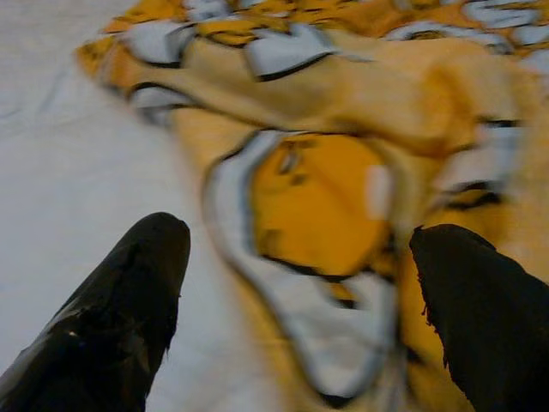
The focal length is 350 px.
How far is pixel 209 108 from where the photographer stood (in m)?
0.315

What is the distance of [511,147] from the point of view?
0.228 metres

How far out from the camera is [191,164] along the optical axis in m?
0.293

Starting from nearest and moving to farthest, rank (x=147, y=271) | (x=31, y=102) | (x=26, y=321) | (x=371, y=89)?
(x=147, y=271)
(x=26, y=321)
(x=371, y=89)
(x=31, y=102)

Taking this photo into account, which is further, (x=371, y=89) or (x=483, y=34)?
(x=483, y=34)

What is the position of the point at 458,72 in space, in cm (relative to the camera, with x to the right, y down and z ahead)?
(13.8, -9.8, 25.9)

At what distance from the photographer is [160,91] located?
1.084 ft

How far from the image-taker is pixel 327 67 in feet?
0.929

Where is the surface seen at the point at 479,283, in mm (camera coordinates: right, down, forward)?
(43, 17, 73)

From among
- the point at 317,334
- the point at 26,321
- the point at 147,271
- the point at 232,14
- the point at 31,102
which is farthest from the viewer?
the point at 232,14

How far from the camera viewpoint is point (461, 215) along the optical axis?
0.658 feet

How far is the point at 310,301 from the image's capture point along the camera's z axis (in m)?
0.193

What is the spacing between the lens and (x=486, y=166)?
0.207 metres

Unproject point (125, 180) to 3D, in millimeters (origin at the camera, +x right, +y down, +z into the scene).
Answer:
(-130, -20, 303)

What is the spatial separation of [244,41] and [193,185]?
0.132 m

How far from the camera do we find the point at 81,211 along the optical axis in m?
0.283

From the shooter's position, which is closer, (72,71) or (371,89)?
(371,89)

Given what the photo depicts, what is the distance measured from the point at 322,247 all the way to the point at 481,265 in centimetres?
14.2

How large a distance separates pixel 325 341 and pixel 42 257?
0.214 m

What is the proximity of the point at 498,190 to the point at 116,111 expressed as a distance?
371mm

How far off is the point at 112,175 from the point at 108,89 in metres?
0.171

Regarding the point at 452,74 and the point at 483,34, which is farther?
the point at 483,34

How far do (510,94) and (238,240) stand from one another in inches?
8.89
